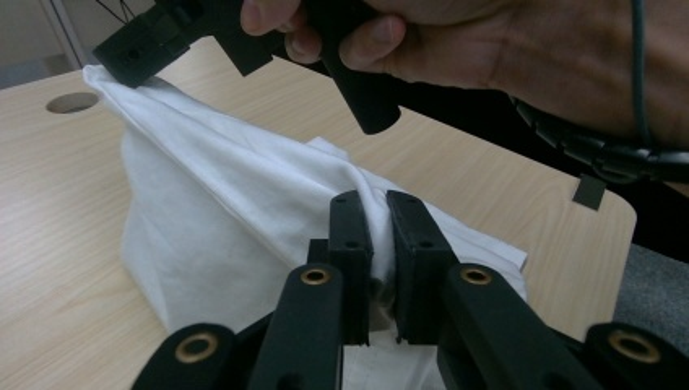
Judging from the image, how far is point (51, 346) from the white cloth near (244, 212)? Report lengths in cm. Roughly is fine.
They're about 16 cm apart.

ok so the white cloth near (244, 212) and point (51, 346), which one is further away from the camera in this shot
Point (51, 346) is further.

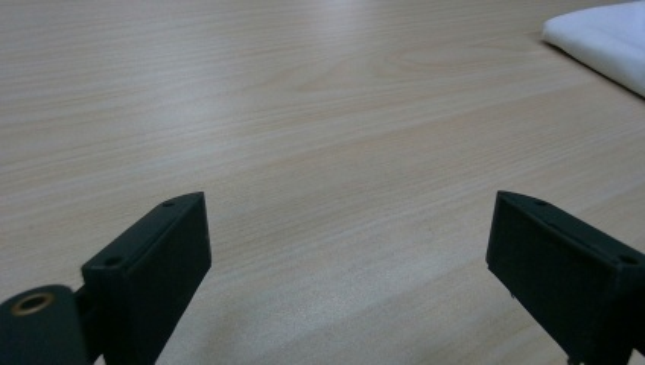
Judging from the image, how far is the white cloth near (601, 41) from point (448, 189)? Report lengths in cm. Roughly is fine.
They're about 21 cm apart.

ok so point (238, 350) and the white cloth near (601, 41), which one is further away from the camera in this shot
The white cloth near (601, 41) is further.

